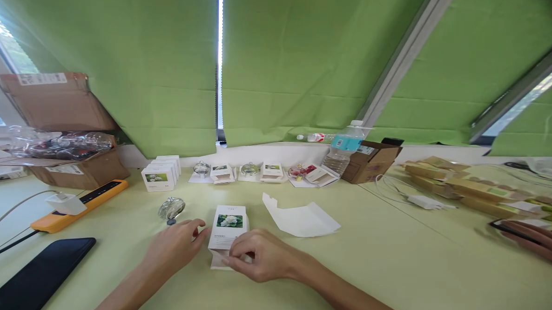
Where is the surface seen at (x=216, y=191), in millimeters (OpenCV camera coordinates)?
(-208, 169, 471)

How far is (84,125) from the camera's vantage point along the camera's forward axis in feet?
1.042

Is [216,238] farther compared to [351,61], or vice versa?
[351,61]

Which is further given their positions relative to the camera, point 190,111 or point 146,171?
point 190,111

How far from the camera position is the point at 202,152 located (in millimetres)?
556

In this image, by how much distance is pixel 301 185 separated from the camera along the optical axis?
0.616 metres

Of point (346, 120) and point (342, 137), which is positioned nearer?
point (342, 137)

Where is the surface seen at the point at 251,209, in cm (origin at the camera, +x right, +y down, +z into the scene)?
(-7.3, 21.4, 42.7)

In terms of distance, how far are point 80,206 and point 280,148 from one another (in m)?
0.691

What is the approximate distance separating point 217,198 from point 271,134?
44.3 cm

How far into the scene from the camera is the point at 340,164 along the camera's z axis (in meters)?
0.688

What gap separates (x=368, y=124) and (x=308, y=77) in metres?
0.440

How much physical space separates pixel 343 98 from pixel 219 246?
852mm

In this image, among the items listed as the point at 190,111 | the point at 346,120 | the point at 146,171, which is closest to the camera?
the point at 146,171

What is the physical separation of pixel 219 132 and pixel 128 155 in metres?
0.406

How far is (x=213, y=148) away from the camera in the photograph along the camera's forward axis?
0.570m

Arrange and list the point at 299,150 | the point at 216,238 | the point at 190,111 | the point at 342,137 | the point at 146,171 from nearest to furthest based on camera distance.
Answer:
1. the point at 216,238
2. the point at 146,171
3. the point at 190,111
4. the point at 342,137
5. the point at 299,150

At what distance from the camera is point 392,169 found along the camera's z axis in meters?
0.974

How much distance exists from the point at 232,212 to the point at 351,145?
1.668ft

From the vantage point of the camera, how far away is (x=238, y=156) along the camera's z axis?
62.6 cm

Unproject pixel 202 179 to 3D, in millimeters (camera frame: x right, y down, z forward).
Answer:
(-279, 128, 504)

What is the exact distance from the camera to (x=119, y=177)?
39.8cm

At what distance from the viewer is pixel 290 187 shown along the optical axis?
0.587m
